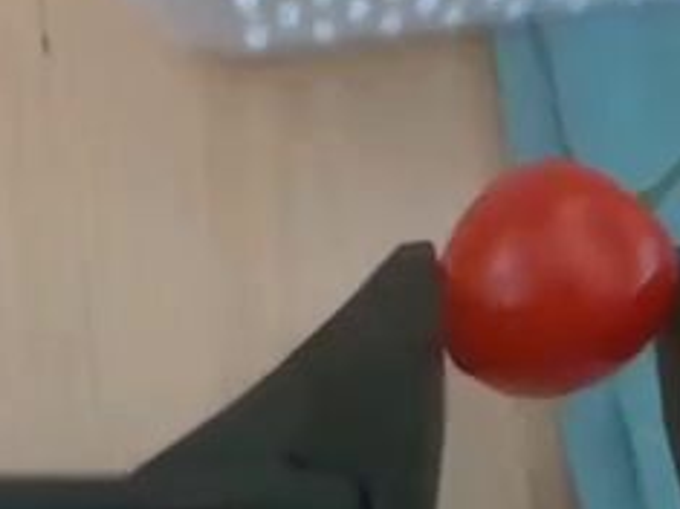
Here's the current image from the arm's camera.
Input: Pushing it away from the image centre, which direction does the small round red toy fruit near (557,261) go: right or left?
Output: Right.
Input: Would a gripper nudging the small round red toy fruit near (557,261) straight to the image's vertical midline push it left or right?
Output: Left.
